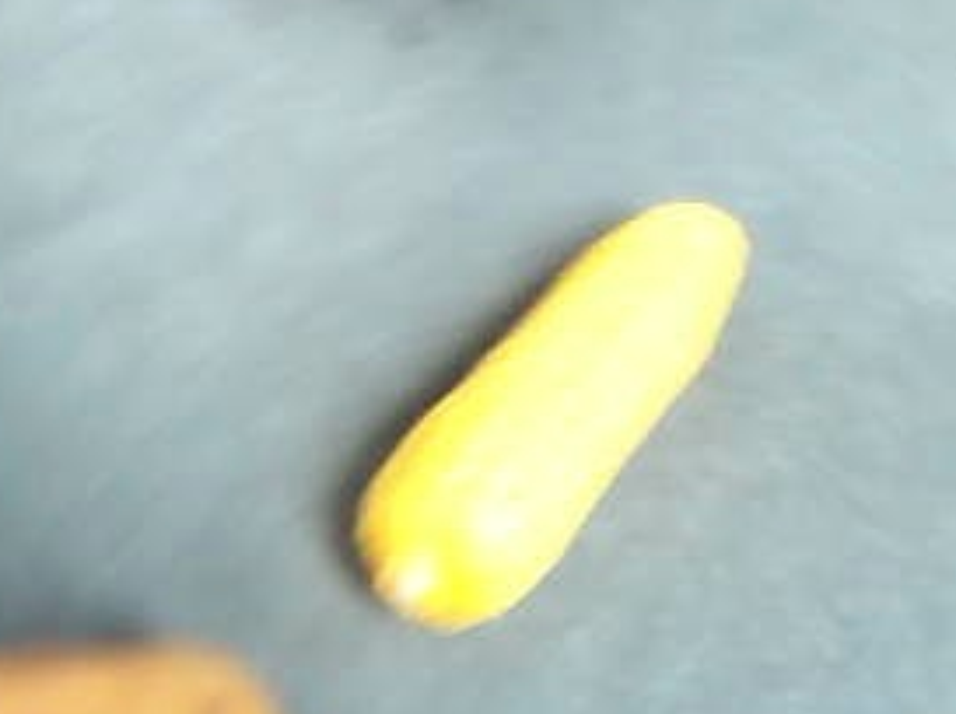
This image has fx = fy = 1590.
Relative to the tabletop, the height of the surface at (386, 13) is zero centimetres.
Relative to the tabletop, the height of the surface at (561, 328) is three centimetres.
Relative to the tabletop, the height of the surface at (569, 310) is three centimetres.
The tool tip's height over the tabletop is twenty-two centimetres.
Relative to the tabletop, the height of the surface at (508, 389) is four centimetres.
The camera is thirty-four centimetres above the tabletop.
